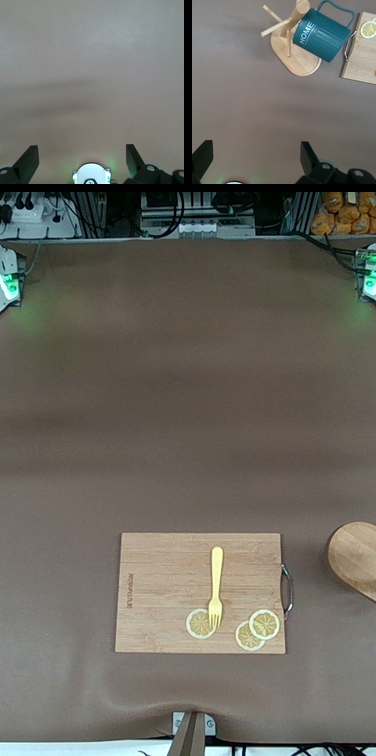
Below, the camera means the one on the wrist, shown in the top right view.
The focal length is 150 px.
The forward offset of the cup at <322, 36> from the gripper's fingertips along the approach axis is 0.147 meters.
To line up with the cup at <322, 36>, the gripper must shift right.
